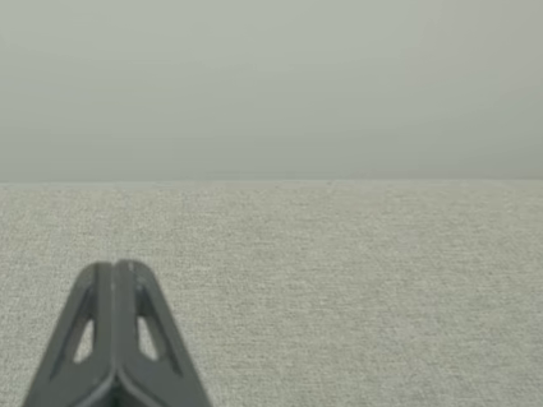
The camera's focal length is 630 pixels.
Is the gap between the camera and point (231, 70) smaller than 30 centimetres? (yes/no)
No

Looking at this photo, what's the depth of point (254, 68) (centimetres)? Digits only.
65.4

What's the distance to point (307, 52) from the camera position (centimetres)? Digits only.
65.3

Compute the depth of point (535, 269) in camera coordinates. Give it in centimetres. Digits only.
39.0

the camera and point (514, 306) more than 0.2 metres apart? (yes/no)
Yes

